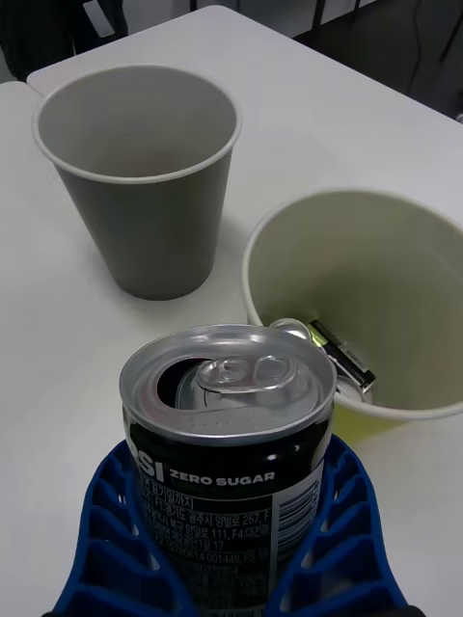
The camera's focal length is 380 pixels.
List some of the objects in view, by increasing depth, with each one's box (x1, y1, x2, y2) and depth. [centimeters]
- yellow-green bucket: [242, 189, 463, 444]; 39.5 cm
- gray bucket: [33, 66, 241, 300]; 50.6 cm

